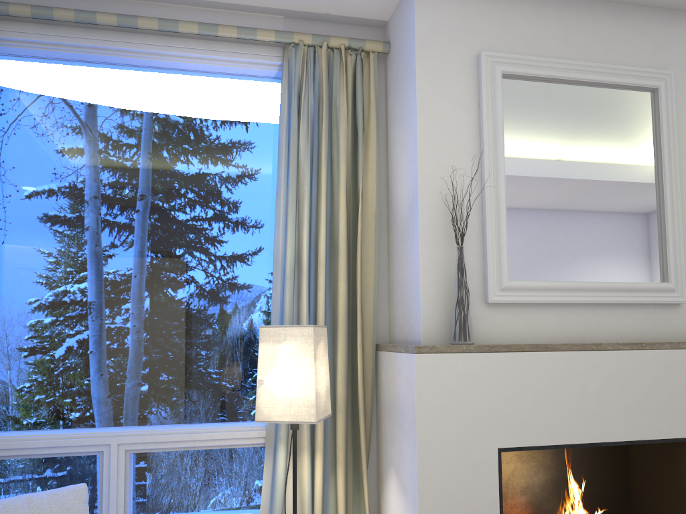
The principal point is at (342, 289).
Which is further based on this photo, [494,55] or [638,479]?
[638,479]

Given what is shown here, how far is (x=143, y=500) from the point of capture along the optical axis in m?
2.23

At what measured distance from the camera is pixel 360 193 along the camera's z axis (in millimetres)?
2392

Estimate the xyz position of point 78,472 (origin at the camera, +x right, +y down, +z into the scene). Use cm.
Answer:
(-98, 68, 219)

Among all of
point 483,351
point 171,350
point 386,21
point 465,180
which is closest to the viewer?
point 483,351

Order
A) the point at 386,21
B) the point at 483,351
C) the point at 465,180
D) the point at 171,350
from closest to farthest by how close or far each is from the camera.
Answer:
the point at 483,351
the point at 465,180
the point at 171,350
the point at 386,21

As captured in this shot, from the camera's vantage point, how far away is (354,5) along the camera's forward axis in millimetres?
2393

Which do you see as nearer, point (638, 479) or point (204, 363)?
point (204, 363)

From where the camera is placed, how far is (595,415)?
2.11m

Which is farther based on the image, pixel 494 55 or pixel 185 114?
pixel 185 114

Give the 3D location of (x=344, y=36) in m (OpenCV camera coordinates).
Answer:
(0.00, -1.08, 2.54)

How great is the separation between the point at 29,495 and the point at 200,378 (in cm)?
75

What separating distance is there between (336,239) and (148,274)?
76 centimetres

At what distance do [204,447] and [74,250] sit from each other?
3.01 feet

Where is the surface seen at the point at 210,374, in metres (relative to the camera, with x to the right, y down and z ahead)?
(-0.53, 0.34, 2.38)

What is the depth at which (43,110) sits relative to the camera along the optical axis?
2320mm

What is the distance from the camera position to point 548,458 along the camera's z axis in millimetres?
2557

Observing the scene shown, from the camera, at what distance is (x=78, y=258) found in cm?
231

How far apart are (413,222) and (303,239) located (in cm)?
44

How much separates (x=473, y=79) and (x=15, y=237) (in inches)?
72.3

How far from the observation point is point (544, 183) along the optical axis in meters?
2.24

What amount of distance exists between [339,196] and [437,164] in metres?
0.43

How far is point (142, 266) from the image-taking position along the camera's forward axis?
235 cm
